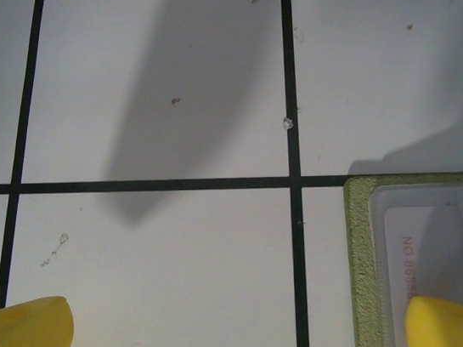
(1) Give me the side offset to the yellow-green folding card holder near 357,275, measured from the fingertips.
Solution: right 3.8 cm
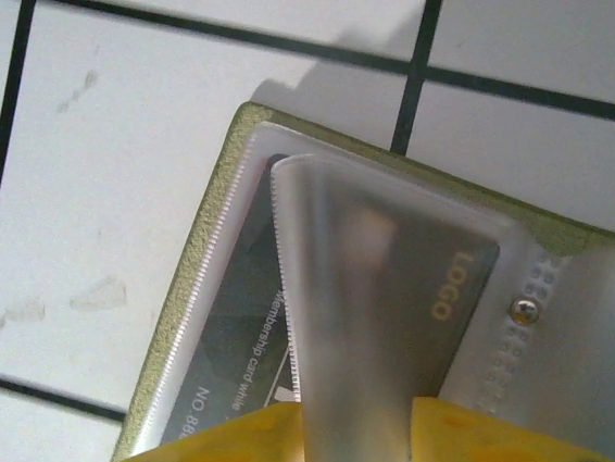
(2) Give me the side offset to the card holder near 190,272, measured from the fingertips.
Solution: left 4.1 cm
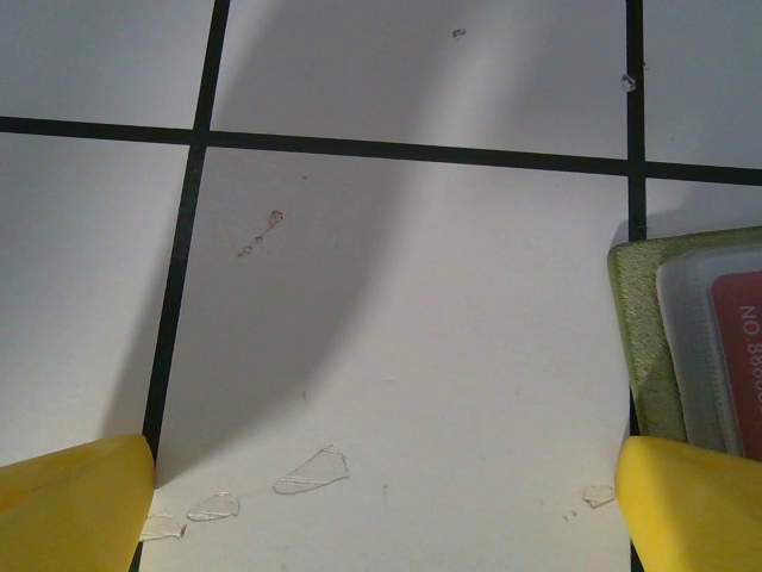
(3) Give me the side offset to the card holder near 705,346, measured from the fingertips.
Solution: right 6.3 cm
